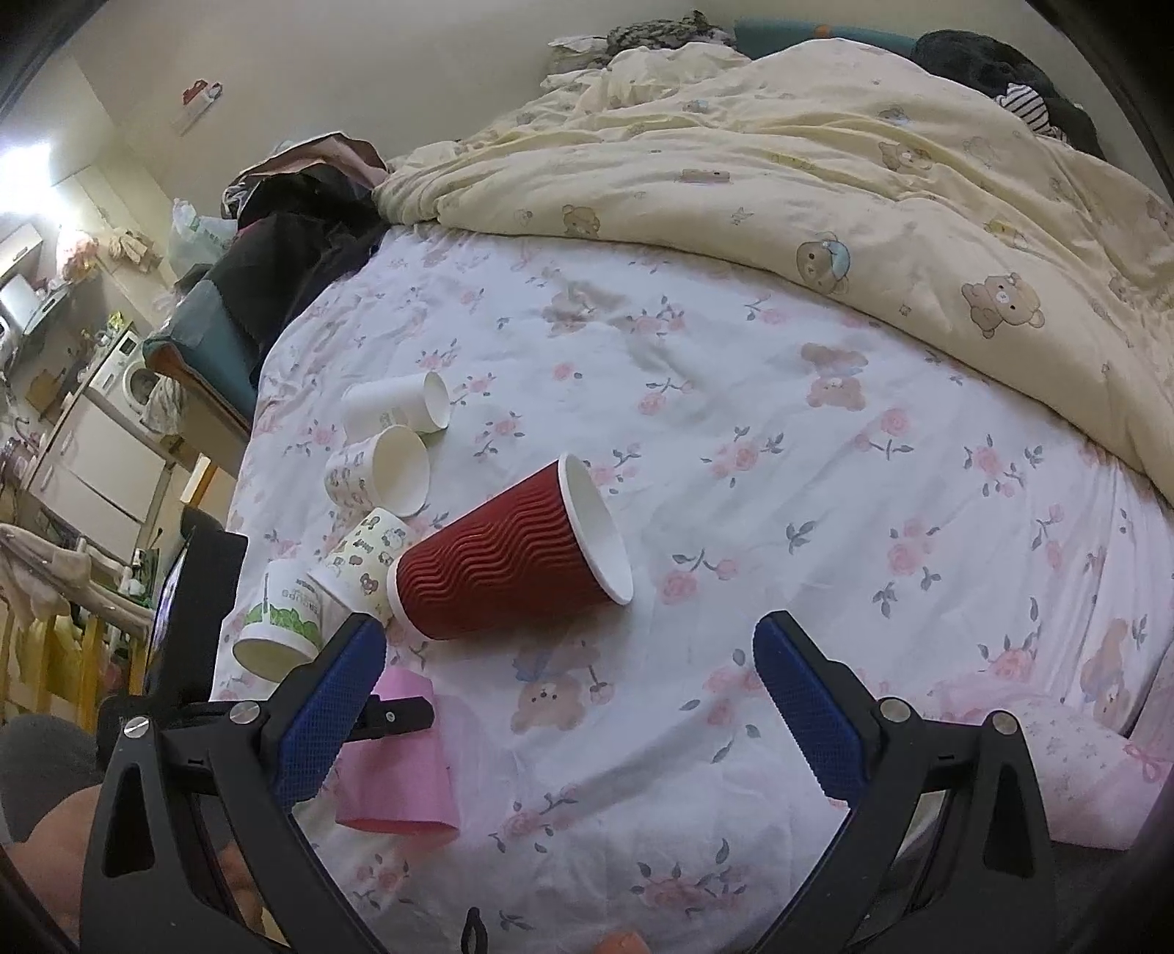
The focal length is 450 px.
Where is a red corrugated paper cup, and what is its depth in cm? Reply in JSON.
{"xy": [540, 551], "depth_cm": 21.0}
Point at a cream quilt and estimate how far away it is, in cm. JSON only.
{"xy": [833, 166], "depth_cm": 33.5}
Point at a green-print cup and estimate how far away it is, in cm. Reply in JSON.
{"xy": [283, 621], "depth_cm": 26.3}
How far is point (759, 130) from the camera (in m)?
0.437
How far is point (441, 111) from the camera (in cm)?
104.7
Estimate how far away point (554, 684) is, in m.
0.238
